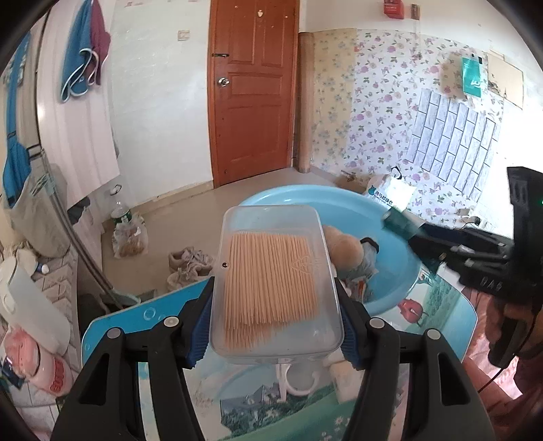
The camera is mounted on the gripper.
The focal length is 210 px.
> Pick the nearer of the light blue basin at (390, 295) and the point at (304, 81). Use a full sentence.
Of the point at (304, 81) and the light blue basin at (390, 295), the one nearer the lens is the light blue basin at (390, 295).
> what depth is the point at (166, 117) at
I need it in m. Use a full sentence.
The point at (166, 117) is at a depth of 1.154 m.
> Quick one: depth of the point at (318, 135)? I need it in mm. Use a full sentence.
The estimated depth of the point at (318, 135) from the camera is 1828 mm.
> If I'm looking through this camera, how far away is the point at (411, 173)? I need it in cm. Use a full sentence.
The range from the camera to the point at (411, 173) is 127.6 cm.
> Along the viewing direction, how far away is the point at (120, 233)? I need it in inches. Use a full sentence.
The point at (120, 233) lies at roughly 43.2 in from the camera.
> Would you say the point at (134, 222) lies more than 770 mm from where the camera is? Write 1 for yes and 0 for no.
1
